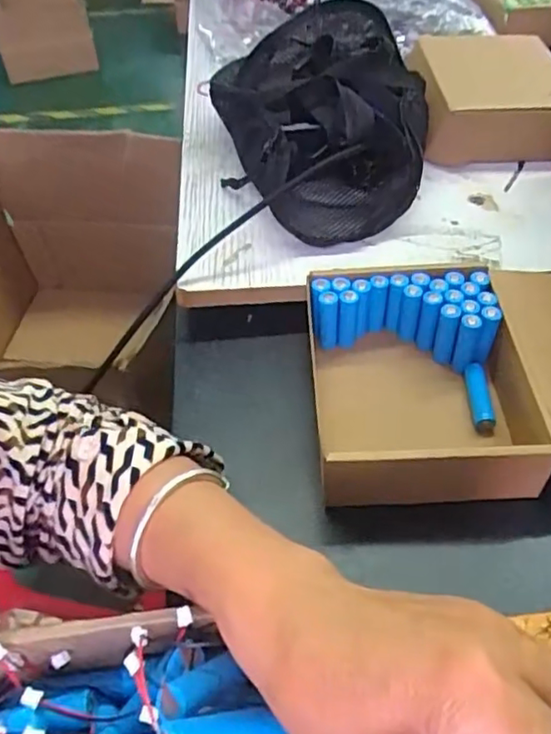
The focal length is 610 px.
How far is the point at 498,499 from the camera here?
371 mm

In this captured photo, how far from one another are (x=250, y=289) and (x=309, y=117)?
0.164 meters

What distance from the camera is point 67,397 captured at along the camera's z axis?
13.65 inches

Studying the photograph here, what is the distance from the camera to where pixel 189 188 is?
541mm

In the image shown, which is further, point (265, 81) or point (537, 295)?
point (265, 81)

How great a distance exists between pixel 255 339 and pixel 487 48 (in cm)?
45.1

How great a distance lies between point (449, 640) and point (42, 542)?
0.751 feet

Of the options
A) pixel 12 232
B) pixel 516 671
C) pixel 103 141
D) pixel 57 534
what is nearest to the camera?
pixel 516 671

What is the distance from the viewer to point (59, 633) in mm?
275

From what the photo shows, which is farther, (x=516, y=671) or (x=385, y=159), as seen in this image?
(x=385, y=159)

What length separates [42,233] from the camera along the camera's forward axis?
0.816 metres

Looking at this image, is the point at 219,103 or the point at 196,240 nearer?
the point at 196,240

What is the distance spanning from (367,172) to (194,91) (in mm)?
264

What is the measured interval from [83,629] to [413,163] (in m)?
0.402

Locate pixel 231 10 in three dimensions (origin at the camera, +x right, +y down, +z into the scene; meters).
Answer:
(-0.052, -0.423, 0.698)

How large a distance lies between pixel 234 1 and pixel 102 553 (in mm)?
644

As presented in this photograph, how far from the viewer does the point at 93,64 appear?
2.233m

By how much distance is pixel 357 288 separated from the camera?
428 mm

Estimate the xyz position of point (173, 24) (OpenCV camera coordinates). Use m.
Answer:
(-0.423, -1.421, 2.457)

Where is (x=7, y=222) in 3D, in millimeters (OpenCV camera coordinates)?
(-340, -186, 788)

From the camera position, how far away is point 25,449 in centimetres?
31.1

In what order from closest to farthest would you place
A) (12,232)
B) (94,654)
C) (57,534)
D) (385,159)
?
(94,654)
(57,534)
(385,159)
(12,232)

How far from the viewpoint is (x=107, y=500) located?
0.972 feet
